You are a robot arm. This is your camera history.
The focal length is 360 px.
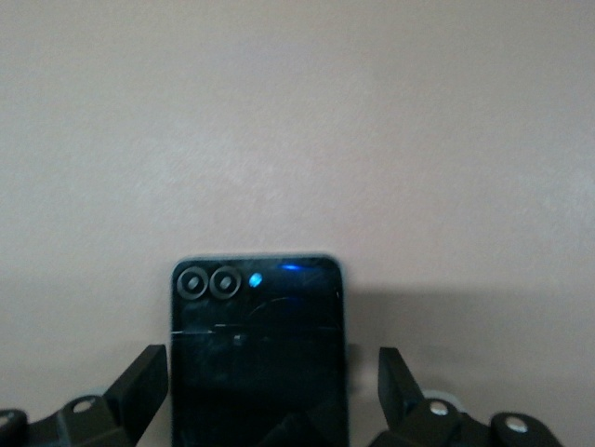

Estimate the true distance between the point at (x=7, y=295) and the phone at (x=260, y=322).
0.12 m
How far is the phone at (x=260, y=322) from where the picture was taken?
0.15 m
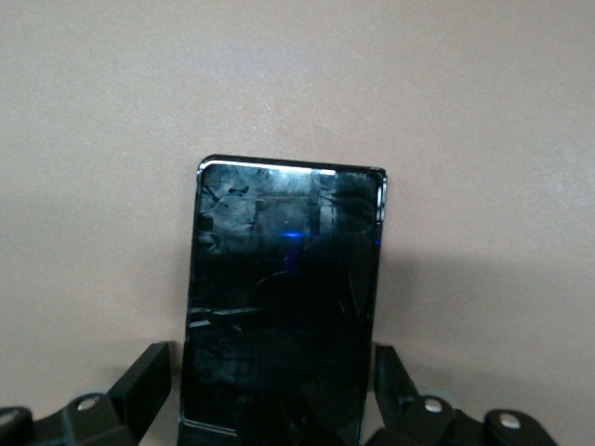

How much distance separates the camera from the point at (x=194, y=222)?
0.14 m
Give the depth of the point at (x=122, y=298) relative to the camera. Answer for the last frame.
0.15 m
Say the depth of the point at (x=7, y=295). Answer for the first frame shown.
0.16 m
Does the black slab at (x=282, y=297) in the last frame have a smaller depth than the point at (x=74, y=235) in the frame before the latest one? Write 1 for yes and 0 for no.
1
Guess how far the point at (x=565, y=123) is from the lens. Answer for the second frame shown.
0.14 m
